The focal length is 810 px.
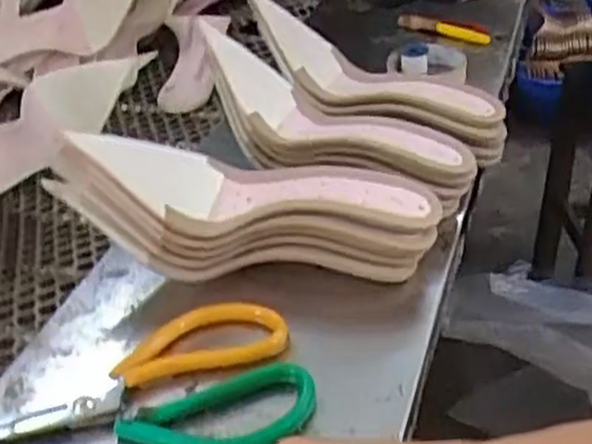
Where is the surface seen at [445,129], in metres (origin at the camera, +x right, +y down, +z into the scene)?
(0.112, -0.069, 0.604)

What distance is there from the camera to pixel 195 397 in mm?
444

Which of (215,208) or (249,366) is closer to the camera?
(249,366)

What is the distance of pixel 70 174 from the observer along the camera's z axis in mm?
510

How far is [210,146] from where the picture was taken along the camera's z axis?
770mm

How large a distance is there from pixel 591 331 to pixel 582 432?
2.234 feet

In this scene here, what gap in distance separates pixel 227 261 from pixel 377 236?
3.86 inches

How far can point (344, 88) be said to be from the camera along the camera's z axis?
2.125ft

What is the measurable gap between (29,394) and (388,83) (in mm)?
352

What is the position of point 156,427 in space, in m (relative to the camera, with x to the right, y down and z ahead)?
(-0.072, 0.107, 0.426)

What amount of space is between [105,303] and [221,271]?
0.255 feet

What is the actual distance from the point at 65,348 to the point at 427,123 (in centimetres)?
30.1

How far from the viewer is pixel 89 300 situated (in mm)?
534

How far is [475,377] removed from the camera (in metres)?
1.356

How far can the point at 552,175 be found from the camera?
1.652 m

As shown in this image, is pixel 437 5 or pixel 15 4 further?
pixel 437 5

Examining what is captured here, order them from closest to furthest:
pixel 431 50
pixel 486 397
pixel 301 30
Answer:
pixel 301 30 → pixel 431 50 → pixel 486 397

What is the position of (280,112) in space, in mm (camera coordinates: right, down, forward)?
(-11, -81, 604)

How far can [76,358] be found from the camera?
48.8 centimetres

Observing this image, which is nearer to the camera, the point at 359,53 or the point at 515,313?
the point at 359,53

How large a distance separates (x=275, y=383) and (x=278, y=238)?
0.103 m

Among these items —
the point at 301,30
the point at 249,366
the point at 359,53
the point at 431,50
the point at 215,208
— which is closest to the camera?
the point at 249,366

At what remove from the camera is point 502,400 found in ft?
4.475
